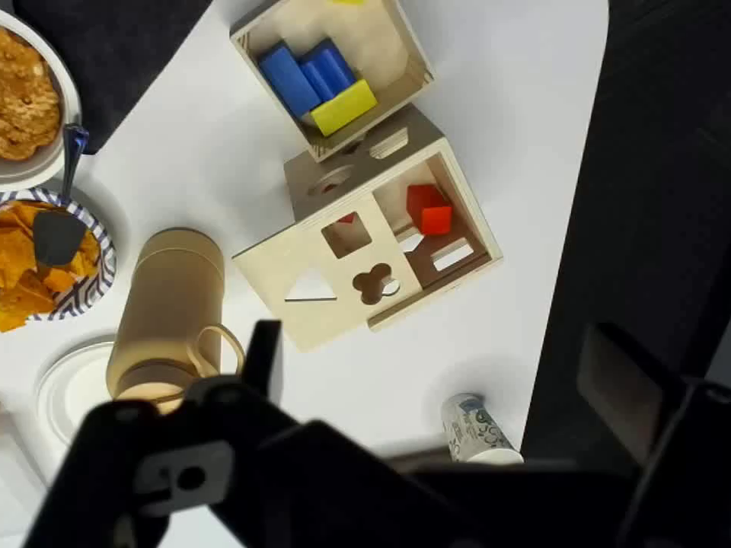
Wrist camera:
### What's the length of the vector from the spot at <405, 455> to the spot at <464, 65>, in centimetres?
The segment joining the spot at <405, 455> and the spot at <464, 65> has a length of 56.1 cm.

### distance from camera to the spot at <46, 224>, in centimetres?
The range from the camera to the spot at <46, 224> is 52.3 cm.

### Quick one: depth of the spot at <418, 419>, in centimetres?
The spot at <418, 419> sits 81.2 cm from the camera.

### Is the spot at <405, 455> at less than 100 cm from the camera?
Yes

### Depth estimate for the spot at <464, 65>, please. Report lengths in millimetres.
The spot at <464, 65> has a depth from the camera of 555 mm.

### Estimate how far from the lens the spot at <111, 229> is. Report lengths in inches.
The spot at <111, 229> lies at roughly 22.4 in from the camera.

